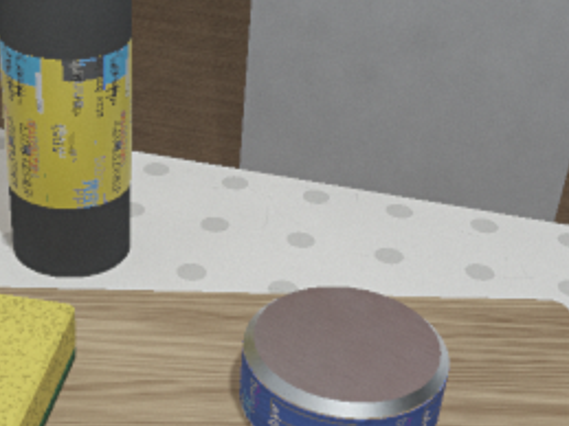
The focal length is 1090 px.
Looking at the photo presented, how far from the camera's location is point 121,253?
1.777ft

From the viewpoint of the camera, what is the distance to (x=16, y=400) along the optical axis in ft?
1.328

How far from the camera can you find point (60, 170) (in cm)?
49.7

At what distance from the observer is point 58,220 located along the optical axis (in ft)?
1.677

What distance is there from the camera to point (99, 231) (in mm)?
521

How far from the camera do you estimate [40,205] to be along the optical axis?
0.508m
